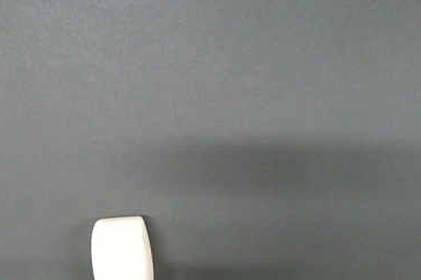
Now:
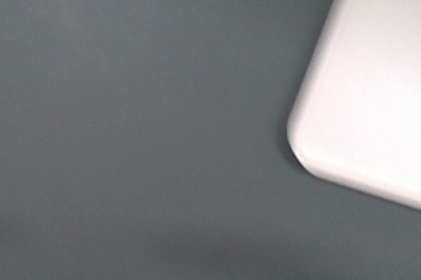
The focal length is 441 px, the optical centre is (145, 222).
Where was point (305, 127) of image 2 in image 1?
out of view
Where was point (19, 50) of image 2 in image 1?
[327, 198]
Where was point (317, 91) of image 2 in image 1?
out of view
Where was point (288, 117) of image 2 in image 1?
out of view
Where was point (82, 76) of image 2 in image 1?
out of view
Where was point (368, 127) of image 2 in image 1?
out of view
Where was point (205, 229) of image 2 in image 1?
out of view
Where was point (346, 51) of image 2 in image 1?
out of view
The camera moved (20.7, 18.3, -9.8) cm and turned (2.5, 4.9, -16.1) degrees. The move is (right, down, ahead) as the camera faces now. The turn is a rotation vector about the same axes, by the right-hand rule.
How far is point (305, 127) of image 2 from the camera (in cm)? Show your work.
In image 1: out of view, so can't triangulate
Depth by eye ≈ 38.8 cm
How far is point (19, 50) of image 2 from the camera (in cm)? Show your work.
In image 1: (327, 198)
Lens distortion: small
With the camera's turn undone = (327, 198) rotated by (-2.5, -4.9, 16.1) degrees = (282, 262)
Disparity in x = 282 - 19 = 263 px
Pixels from centre = 282 - 145 = 137 px
Depth = (focal length · move right - pixels from centre · move ahead) / disparity = (441 · 20.7 - 137 · (-9.8)) / 263 = (9128.7 - (-1342.6)) / 263 = 10471.3 / 263 = 39.8 cm
